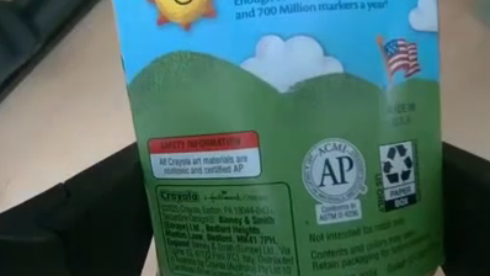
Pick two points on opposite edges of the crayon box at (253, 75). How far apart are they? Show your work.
True size ~ 6.5 cm
Opposite edges: (126, 78), (439, 72)
Size in pixels = sqrt((439 - 126)**2 + (78 - 72)**2) = 313 px
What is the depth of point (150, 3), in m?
0.080
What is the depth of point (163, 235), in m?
0.082
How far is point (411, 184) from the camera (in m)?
0.080
